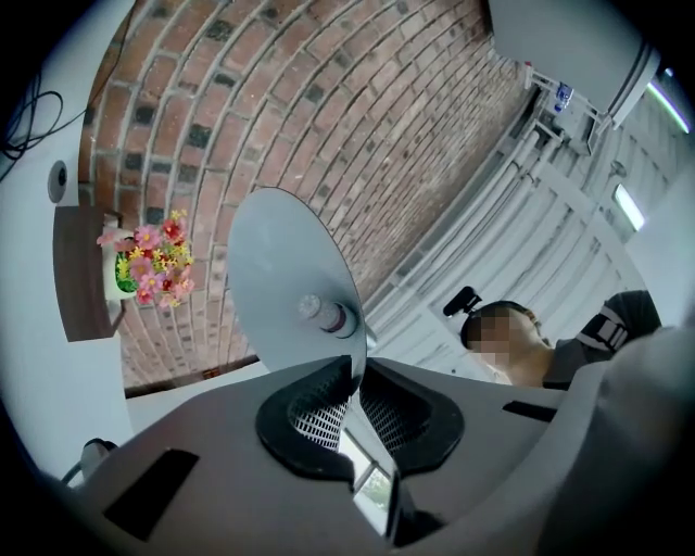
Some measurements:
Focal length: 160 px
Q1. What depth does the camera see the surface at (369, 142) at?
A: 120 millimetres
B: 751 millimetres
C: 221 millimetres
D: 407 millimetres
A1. D: 407 millimetres

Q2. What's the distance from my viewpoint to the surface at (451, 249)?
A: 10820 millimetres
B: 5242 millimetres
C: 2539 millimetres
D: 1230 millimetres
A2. D: 1230 millimetres

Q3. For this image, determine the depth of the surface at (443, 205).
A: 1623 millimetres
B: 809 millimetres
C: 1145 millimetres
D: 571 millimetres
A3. C: 1145 millimetres

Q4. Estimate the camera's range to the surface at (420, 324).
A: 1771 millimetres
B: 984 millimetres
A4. A: 1771 millimetres

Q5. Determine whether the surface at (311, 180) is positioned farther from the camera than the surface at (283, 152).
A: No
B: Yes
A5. B: Yes

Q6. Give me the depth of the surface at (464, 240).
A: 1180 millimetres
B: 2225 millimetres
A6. A: 1180 millimetres

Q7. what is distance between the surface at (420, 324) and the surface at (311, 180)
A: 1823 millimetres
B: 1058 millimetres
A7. A: 1823 millimetres

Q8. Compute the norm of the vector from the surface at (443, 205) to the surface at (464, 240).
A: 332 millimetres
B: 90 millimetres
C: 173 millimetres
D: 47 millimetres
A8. A: 332 millimetres

